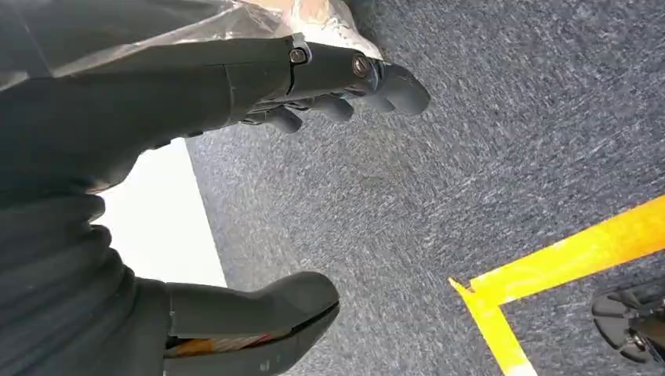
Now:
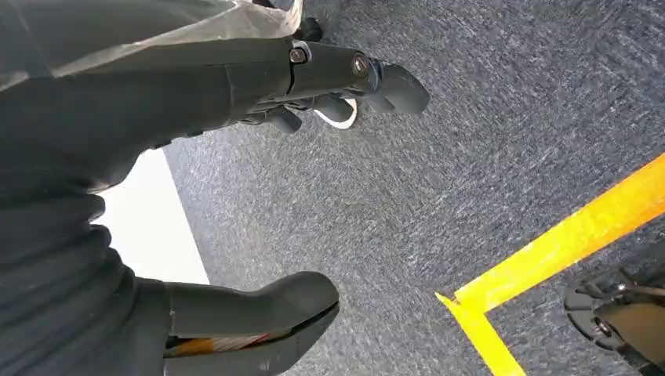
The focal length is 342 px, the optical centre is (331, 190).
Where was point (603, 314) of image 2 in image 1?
[639, 326]
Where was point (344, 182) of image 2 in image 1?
[363, 153]
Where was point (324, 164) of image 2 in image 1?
[343, 131]
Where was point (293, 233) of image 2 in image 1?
[303, 199]
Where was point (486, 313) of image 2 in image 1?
[501, 306]
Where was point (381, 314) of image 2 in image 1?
[388, 292]
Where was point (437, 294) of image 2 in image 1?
[450, 279]
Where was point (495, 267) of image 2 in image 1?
[519, 260]
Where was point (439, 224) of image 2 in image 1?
[463, 208]
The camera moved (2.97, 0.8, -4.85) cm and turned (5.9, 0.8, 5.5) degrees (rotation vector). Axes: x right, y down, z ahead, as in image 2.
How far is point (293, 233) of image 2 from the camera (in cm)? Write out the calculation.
Same point in image 1: (303, 199)
Lens distortion: small
Corrected for the turn = (303, 199) rotated by (-5.9, -0.8, -5.5) degrees = (301, 237)
Shift in x = 301 − 293 = 8 px, too small to triangulate
Depth by eye ≈ 110.4 cm
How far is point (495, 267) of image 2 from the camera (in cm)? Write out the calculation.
Same point in image 1: (519, 260)
Lens distortion: small
Corrected for the turn = (519, 260) rotated by (-5.9, -0.8, -5.5) degrees = (525, 278)
Shift in x = 525 − 495 = 30 px
Pixels from centre = 525 − 331 = 194 px
Depth = (focal length × move right − pixels from centre × move ahead) ÷ shift = (342 × 2.97 − 194 × (-4.85)) ÷ 30 = (1015.74 − (-940.9)) ÷ 30 = 1956.64 ÷ 30 = 65.2 cm
